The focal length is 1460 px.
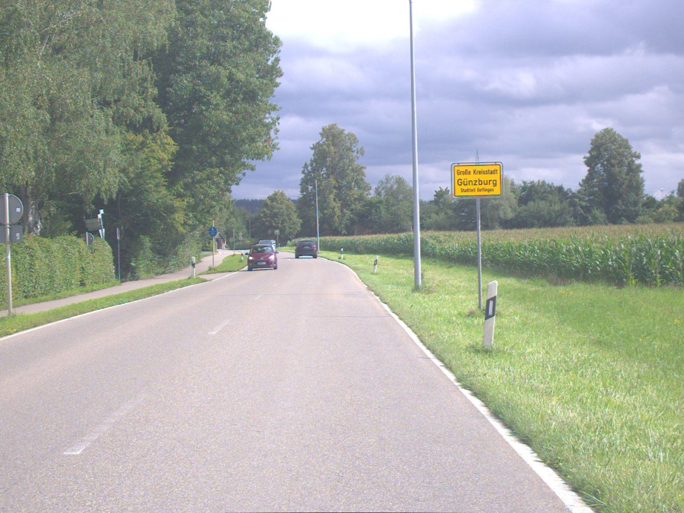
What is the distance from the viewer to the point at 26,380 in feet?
50.7

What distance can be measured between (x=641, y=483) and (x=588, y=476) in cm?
34

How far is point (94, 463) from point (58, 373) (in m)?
6.54

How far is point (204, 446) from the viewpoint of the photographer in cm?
1048

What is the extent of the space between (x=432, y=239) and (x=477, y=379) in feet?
80.9

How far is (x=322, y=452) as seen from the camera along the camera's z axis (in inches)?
405

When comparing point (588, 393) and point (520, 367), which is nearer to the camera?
point (588, 393)

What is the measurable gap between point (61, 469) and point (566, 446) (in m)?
3.41

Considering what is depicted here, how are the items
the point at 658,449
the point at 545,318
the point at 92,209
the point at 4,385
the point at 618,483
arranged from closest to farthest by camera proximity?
the point at 618,483 < the point at 658,449 < the point at 4,385 < the point at 545,318 < the point at 92,209

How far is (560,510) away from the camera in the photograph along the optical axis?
26.9 ft

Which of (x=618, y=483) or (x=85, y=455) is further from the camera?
(x=85, y=455)

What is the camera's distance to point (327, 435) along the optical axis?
11.0 m

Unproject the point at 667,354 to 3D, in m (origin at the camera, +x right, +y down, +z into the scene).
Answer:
(4.25, 1.27, 19.19)

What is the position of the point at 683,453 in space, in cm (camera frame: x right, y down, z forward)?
(242, 139, 1039)

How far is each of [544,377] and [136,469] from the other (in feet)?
22.2

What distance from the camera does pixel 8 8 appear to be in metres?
43.4

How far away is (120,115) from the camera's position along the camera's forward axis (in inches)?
2687

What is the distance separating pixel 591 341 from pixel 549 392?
7736 millimetres

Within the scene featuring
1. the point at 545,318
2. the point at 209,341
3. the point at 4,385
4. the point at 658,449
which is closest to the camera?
the point at 658,449

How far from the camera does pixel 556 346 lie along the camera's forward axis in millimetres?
20663

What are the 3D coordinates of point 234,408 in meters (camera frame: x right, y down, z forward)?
(-0.95, 1.32, 12.83)

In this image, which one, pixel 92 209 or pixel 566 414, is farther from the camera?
pixel 92 209

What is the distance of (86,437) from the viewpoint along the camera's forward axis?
1081 centimetres
